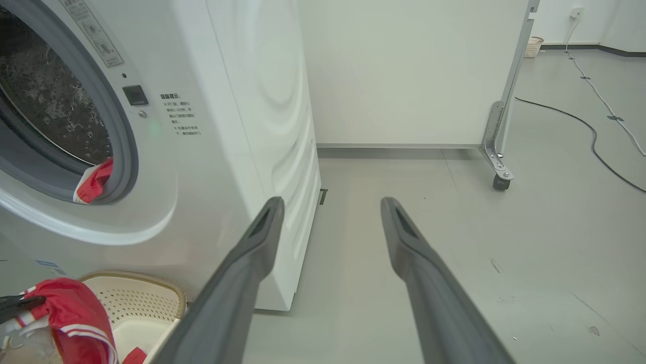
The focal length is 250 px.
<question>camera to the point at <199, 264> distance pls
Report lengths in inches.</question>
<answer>Its depth is about 17.4 inches.</answer>
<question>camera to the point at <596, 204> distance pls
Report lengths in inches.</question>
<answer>Its depth is about 27.5 inches.</answer>
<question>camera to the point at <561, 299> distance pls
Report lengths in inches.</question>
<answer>Its depth is about 20.0 inches.</answer>
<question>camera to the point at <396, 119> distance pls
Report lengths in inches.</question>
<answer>Its depth is about 33.8 inches.</answer>
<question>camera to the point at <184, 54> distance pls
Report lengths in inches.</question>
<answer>Its depth is about 8.7 inches.</answer>
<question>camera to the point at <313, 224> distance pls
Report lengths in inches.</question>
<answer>Its depth is about 29.7 inches.</answer>
